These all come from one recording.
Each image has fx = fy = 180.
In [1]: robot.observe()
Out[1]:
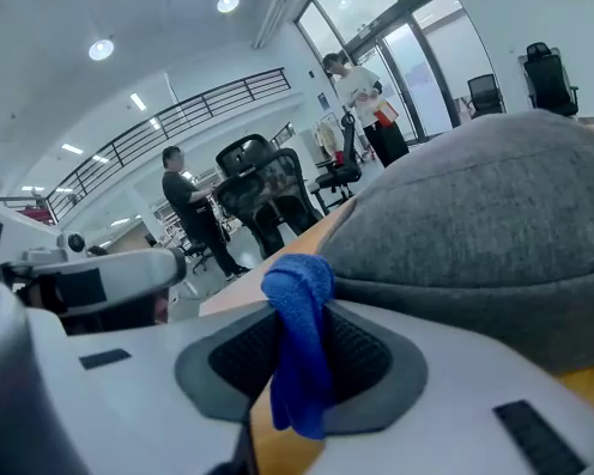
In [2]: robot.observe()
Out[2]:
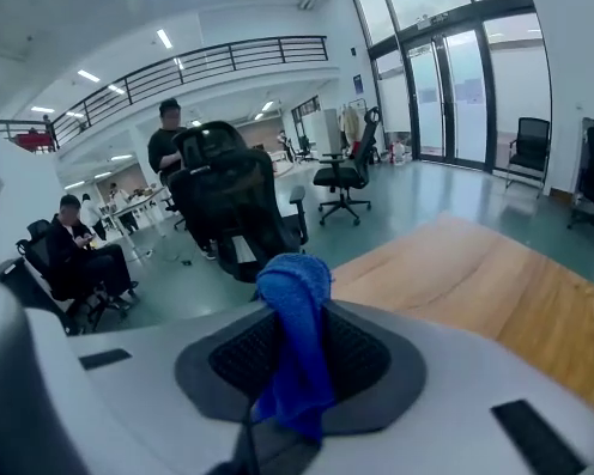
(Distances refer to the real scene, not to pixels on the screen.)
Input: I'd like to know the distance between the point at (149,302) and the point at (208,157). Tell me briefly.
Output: roughly 5.9 ft
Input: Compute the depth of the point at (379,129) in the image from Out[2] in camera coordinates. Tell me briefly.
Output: 12.4 ft.
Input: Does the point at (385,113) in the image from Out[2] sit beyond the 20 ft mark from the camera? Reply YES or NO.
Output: NO
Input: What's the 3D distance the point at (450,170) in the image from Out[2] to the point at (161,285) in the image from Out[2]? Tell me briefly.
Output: Close to 15.4 ft.
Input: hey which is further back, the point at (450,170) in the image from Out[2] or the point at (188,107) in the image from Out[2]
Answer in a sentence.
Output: That would be the point at (188,107) in the image from Out[2].
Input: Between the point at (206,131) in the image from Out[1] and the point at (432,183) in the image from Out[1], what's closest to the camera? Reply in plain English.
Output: Going with the point at (432,183) in the image from Out[1].
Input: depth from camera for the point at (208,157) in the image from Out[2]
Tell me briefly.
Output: Approximately 2.0 ft.
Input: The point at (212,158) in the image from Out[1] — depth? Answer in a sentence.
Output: The depth is 17.1 ft.
